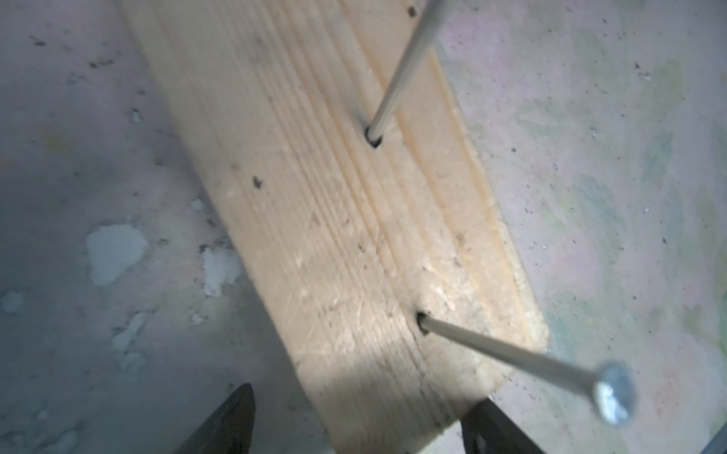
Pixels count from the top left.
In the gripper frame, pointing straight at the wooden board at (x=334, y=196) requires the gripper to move up.
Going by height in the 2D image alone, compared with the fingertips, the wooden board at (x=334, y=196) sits higher.
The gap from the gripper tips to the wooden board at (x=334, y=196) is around 7 centimeters.
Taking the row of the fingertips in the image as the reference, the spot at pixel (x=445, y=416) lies below it.
